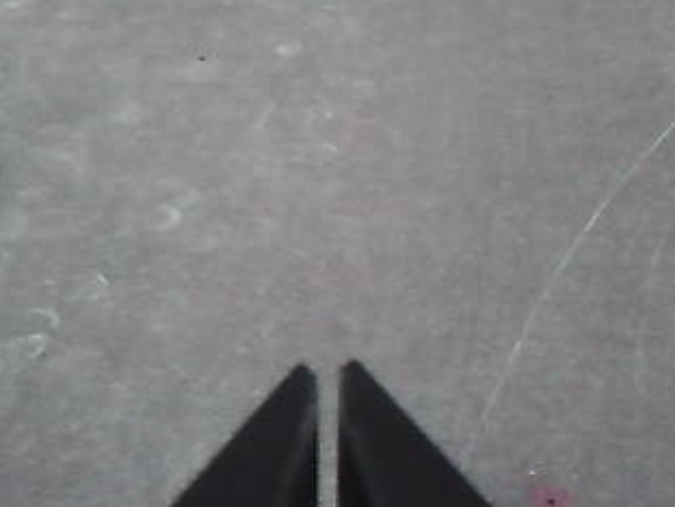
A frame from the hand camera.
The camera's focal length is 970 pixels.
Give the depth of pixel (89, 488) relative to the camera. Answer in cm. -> It's roughly 26.0 cm from the lens.
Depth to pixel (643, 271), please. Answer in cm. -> Looks like 32.7 cm.
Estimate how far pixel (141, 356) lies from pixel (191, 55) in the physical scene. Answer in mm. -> My estimate is 199 mm.
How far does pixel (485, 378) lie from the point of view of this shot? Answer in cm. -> The depth is 29.0 cm.
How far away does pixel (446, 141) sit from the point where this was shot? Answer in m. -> Maybe 0.390 m.
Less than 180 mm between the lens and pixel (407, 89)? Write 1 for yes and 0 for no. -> 0
